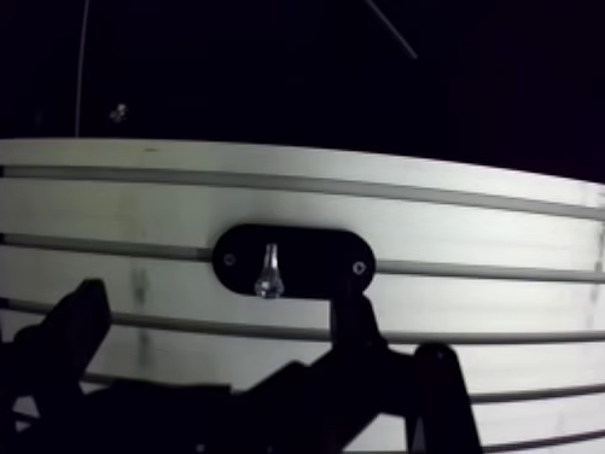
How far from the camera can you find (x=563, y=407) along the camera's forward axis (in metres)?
0.327

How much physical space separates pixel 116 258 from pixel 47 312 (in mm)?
75

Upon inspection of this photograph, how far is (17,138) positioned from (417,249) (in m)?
0.295

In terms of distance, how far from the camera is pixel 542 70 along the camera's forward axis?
0.296m

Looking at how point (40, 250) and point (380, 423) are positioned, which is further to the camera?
point (380, 423)

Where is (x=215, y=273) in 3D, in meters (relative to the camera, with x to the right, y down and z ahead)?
(-0.057, 0.030, 0.301)

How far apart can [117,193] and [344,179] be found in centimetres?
15.1

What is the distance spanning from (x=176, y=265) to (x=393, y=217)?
146 mm

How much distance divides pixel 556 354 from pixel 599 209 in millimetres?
120

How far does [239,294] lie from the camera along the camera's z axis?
11.48 inches

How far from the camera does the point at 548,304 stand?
0.314 m

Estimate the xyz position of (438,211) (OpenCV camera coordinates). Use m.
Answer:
(0.092, -0.010, 0.302)

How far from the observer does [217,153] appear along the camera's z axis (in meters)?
0.292

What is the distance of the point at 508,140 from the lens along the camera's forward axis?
0.984 feet

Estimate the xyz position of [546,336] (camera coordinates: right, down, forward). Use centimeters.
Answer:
(19.3, 8.5, 32.2)

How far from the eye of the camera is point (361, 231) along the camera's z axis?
0.989 feet

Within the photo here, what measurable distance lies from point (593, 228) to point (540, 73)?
126 millimetres

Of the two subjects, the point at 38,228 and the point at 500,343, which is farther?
the point at 500,343

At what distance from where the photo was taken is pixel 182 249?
0.303 meters

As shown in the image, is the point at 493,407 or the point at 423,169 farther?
the point at 493,407

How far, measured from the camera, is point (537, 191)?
304mm
